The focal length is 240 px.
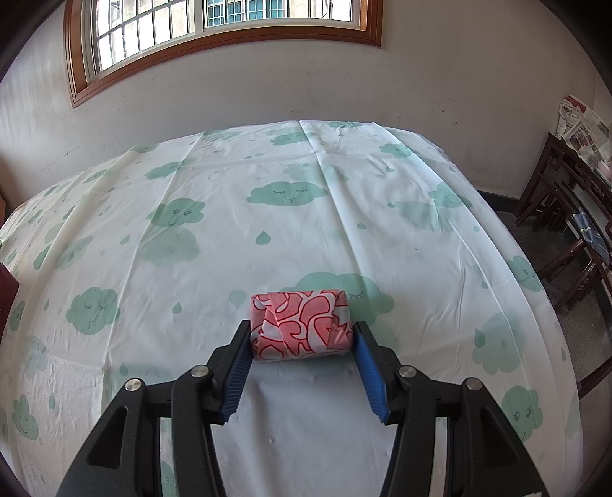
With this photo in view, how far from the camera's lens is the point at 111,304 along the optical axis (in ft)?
0.435

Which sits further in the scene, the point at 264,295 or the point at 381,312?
the point at 381,312

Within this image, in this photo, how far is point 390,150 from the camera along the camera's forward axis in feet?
0.952

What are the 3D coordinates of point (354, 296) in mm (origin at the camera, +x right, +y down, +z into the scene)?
(33, 20, 142)

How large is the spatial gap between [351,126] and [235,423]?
0.431 metres

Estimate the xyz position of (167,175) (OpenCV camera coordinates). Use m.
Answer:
(-0.171, -0.114, 0.250)

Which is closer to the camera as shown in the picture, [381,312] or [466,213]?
[381,312]

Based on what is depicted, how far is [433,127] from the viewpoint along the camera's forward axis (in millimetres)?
904

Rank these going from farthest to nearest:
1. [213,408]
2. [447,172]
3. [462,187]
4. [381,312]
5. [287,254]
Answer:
[447,172] → [462,187] → [287,254] → [381,312] → [213,408]

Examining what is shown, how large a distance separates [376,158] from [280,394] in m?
0.283

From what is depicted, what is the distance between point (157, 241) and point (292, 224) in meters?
0.117

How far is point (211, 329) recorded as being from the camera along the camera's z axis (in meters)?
0.127

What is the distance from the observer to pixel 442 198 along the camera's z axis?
0.213 meters

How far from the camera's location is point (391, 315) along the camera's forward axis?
0.437 ft

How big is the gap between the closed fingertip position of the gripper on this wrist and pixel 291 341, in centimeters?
2.8

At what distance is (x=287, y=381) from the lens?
0.109 m

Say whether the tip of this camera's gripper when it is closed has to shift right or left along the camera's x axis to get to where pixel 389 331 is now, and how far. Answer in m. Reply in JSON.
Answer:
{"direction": "right", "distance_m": 0.050}

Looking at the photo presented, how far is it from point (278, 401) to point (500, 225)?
282 millimetres

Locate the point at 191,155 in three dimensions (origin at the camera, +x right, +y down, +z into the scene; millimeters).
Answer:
(-156, -155, 283)

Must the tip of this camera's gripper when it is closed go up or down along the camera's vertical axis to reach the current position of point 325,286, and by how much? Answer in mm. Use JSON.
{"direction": "up", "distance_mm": 22}

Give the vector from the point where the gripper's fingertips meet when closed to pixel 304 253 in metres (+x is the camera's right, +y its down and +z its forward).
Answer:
(0.001, -0.044, 0.035)

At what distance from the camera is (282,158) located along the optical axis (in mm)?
261

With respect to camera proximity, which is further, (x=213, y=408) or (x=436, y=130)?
(x=436, y=130)

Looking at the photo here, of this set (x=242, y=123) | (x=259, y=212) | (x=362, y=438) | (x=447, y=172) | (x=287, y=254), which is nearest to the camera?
(x=362, y=438)

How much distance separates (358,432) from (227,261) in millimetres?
135

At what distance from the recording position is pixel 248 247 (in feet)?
0.551

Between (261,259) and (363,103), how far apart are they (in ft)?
3.380
